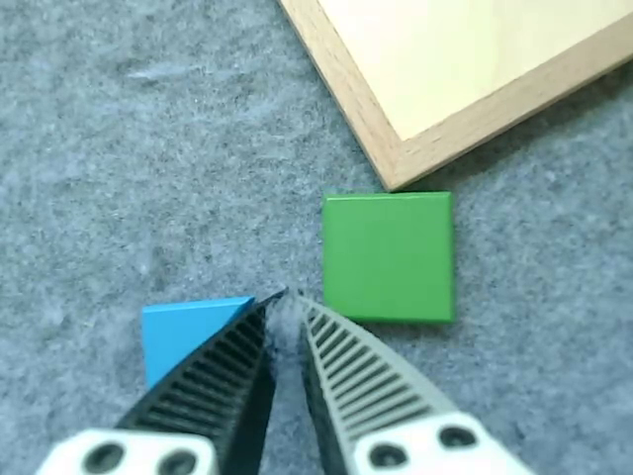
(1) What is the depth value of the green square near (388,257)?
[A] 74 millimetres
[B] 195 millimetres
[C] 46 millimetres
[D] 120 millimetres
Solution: [D]
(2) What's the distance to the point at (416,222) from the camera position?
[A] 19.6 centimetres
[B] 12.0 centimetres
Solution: [B]
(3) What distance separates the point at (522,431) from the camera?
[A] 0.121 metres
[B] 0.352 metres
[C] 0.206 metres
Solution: [A]
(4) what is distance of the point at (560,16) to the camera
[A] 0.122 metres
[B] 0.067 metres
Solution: [A]
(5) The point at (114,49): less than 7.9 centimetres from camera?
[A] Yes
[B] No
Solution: [B]
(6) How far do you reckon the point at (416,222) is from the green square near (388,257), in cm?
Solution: 1.2 centimetres
